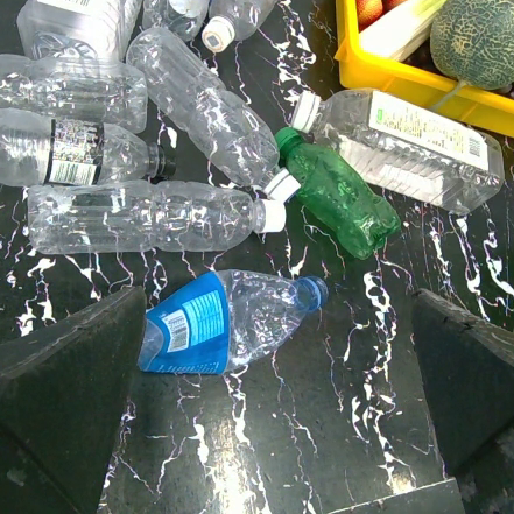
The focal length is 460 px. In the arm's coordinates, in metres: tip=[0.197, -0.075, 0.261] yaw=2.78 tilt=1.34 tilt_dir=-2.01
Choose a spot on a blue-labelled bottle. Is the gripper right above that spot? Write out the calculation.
Blue-labelled bottle: pixel (231, 316)
Going straight down, the gripper lands at: (181, 395)
Gap right in the picture ≈ 0.028 m
Gap up in the picture ≈ 0.056 m
Picture right, in the arm's axes = (cos(yaw), sin(yaw)) = (cos(2.78), sin(2.78)) = (-0.935, 0.354)
Picture up, in the arm's axes = (-sin(yaw), cos(yaw)) = (-0.354, -0.935)
Move = gap right × picture right + gap up × picture up = 0.028 × (-0.935, 0.354) + 0.056 × (-0.354, -0.935) = (-0.046, -0.042) m
Target = tip + move = (0.197, -0.075) + (-0.046, -0.042) = (0.151, -0.117) m
Length of the move = √((-0.046)² + (-0.042)²) = 0.062 m
Lined up (within 0.02 m)? 0.062 ≥ 0.02, so no
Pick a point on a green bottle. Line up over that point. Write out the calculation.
Green bottle: pixel (338, 196)
Going straight down, the gripper lands at: (181, 395)
Gap right in the picture ≈ 0.125 m
Gap up in the picture ≈ 0.183 m
Picture right, in the arm's axes = (cos(yaw), sin(yaw)) = (cos(2.78), sin(2.78)) = (-0.935, 0.354)
Picture up, in the arm's axes = (-sin(yaw), cos(yaw)) = (-0.354, -0.935)
Move = gap right × picture right + gap up × picture up = 0.125 × (-0.935, 0.354) + 0.183 × (-0.354, -0.935) = (-0.182, -0.127) m
Target = tip + move = (0.197, -0.075) + (-0.182, -0.127) = (0.015, -0.202) m
Length of the move = √((-0.182)² + (-0.127)²) = 0.222 m
Lined up before the move (within 0.02 m)? 0.222 ≥ 0.02, so no
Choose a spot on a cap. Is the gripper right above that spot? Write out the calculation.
Cap: pixel (307, 106)
Going straight down, the gripper lands at: (181, 395)
Gap right in the picture ≈ 0.092 m
Gap up in the picture ≈ 0.281 m
Picture right, in the arm's axes = (cos(yaw), sin(yaw)) = (cos(2.78), sin(2.78)) = (-0.935, 0.354)
Picture up, in the arm's axes = (-sin(yaw), cos(yaw)) = (-0.354, -0.935)
Move = gap right × picture right + gap up × picture up = 0.092 × (-0.935, 0.354) + 0.281 × (-0.354, -0.935) = (-0.185, -0.230) m
Target = tip + move = (0.197, -0.075) + (-0.185, -0.230) = (0.012, -0.305) m
Length of the move = √((-0.185)² + (-0.230)²) = 0.295 m
Lined up (within 0.02 m)? 0.295 ≥ 0.02, so no
